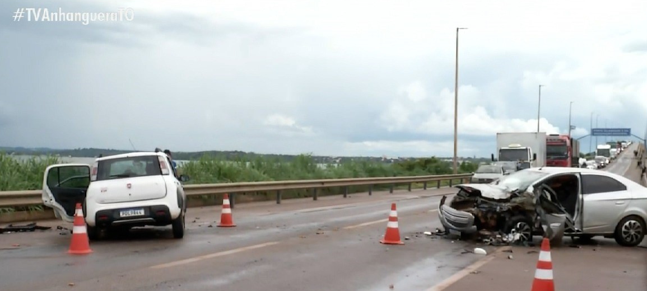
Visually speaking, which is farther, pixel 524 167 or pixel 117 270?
pixel 524 167

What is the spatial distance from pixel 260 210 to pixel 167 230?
6.24 m

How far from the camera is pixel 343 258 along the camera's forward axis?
1182 centimetres

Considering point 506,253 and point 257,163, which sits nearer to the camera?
point 506,253

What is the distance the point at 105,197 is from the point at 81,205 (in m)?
0.74

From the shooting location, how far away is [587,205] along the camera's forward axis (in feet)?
46.7

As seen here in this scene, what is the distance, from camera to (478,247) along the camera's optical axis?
13757 millimetres

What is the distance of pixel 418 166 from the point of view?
53.6m

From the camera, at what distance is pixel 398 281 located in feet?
31.9

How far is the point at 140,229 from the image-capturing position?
1606 cm

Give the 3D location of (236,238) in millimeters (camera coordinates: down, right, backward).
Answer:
(1754, -1652, -14293)

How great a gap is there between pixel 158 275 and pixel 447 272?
3.98 metres

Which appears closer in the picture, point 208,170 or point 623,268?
point 623,268

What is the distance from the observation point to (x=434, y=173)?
51447mm

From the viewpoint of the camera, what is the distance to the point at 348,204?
25.6 meters

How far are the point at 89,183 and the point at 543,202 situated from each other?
874cm

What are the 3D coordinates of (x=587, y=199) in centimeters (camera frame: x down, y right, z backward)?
(103, 502, -1427)

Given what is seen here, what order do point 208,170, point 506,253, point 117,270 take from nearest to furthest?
point 117,270 < point 506,253 < point 208,170

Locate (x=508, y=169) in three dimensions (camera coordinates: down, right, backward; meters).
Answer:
(1.16, 8.96, -36.49)

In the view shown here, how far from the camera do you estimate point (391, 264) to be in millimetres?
11239

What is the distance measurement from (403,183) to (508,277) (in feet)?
89.6

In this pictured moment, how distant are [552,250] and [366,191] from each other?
73.0ft

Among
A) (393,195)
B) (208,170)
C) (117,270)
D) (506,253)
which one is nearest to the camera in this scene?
(117,270)
